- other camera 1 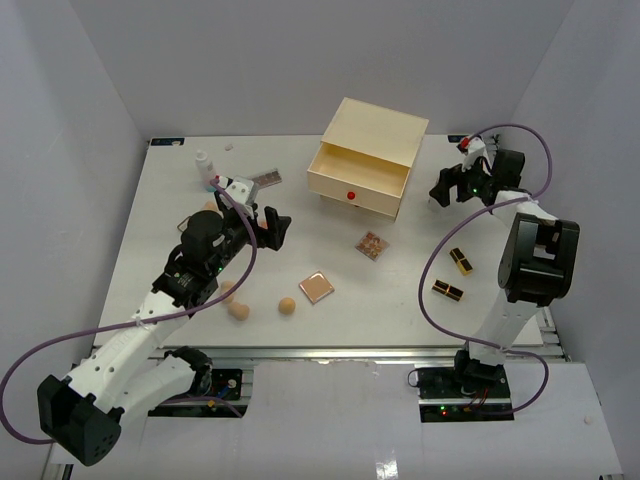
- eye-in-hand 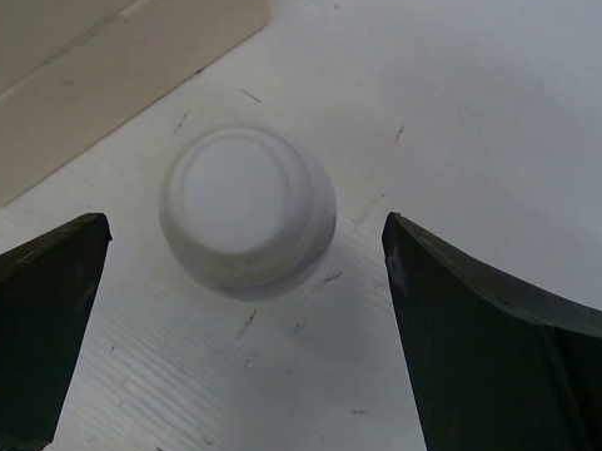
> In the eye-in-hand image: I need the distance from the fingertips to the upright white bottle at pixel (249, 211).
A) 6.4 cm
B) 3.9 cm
A
